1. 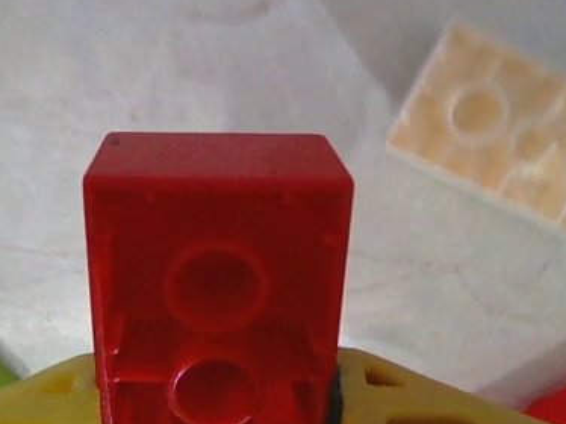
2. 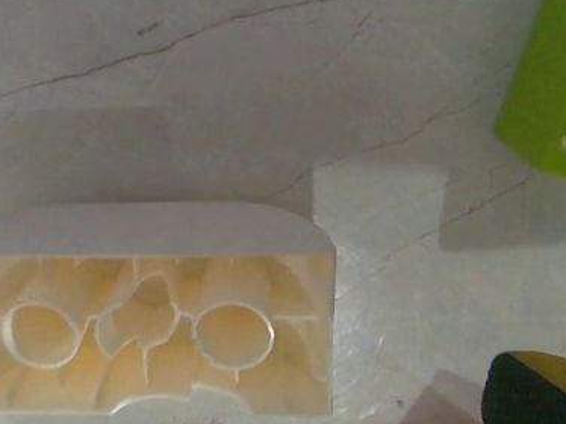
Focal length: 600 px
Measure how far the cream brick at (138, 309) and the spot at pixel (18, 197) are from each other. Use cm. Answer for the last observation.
Approximately 3.4 cm.

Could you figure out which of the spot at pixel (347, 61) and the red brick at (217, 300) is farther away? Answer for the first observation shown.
The spot at pixel (347, 61).

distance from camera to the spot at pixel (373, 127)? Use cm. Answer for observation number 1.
Approximately 16.2 cm.

